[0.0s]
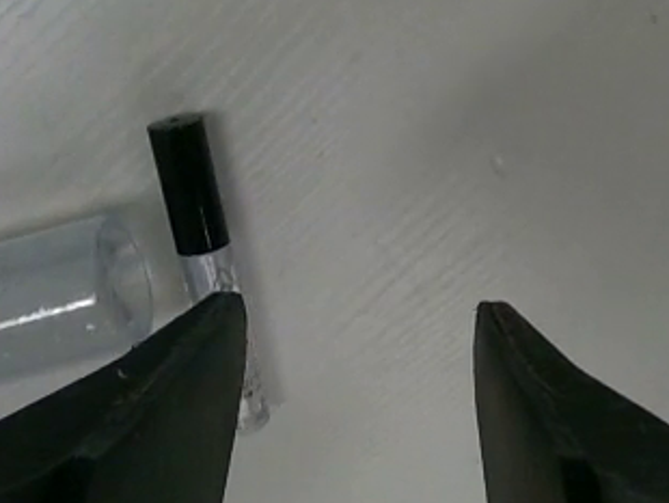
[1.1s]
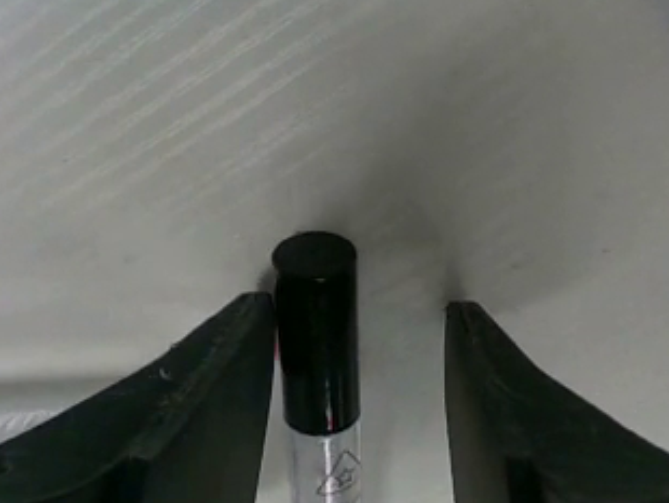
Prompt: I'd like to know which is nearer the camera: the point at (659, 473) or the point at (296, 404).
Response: the point at (659, 473)

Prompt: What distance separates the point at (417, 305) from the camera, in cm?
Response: around 14.9cm

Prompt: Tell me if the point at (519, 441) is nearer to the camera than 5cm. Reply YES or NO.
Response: NO

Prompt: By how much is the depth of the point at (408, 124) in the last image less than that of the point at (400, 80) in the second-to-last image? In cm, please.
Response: 8.1cm

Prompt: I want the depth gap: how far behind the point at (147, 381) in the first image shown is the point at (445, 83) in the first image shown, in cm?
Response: around 10.8cm

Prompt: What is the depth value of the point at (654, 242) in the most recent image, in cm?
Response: around 13.8cm

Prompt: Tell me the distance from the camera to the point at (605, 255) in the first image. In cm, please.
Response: around 23.0cm

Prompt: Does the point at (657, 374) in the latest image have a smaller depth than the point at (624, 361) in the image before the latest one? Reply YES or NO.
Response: YES

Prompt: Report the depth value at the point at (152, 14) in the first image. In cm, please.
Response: around 20.4cm

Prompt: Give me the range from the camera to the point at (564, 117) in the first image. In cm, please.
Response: around 21.4cm

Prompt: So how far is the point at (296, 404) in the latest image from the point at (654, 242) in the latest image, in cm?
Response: around 6.7cm

